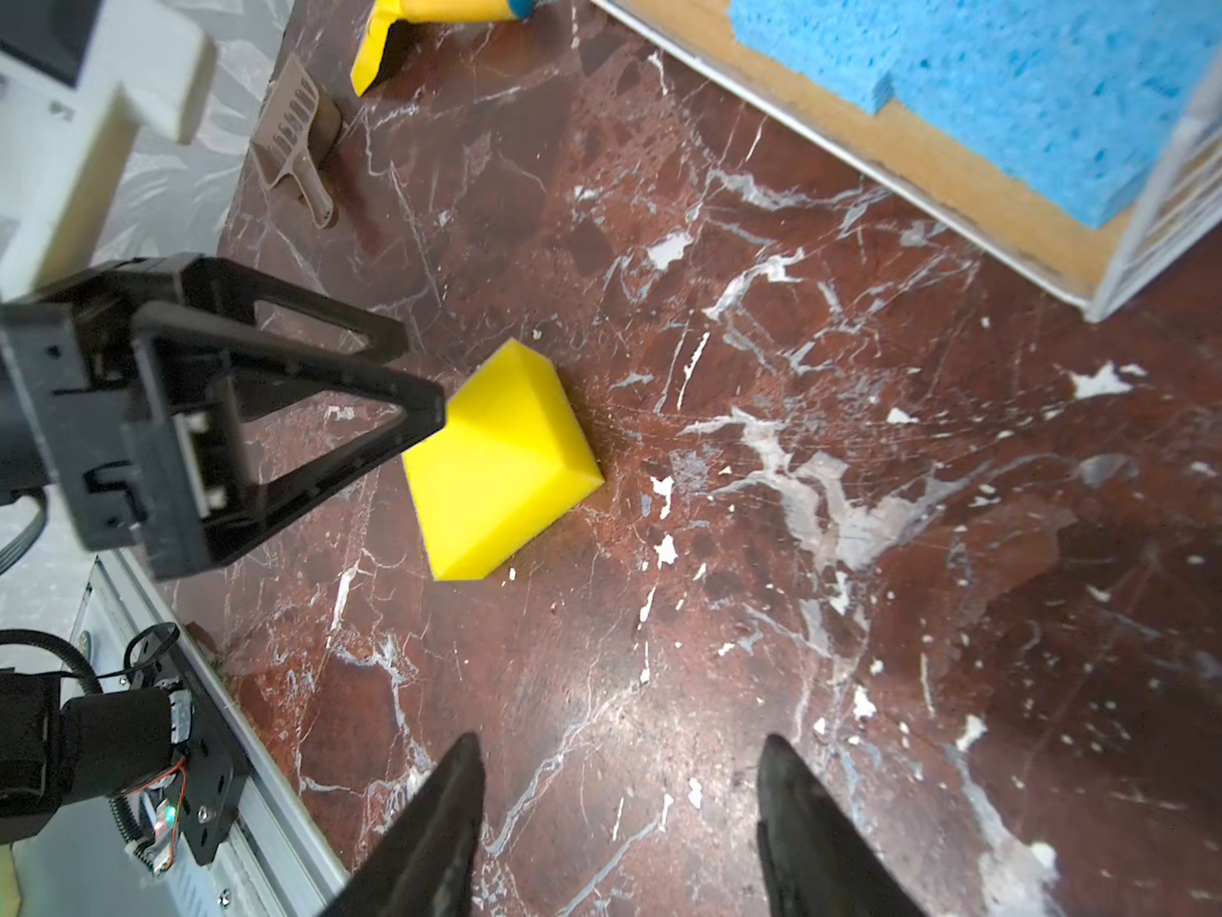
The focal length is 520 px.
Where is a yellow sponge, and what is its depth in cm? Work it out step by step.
Pixel: (502, 469)
Opposite edges: (419, 520), (568, 402)
Span in pixels = √((568 − 419)² + (520 − 402)²) = 190 px
Actual span ≈ 8.8 cm
Distance = focal length × actual span ÷ span in pixels = 520 × 8.8 ÷ 190 = 24.1 cm
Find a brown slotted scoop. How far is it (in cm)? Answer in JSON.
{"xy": [304, 135], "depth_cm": 41.0}
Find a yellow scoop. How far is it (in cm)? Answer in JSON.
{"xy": [370, 55], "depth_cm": 37.6}
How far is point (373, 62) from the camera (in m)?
0.376
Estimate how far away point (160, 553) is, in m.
0.138
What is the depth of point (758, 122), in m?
0.218
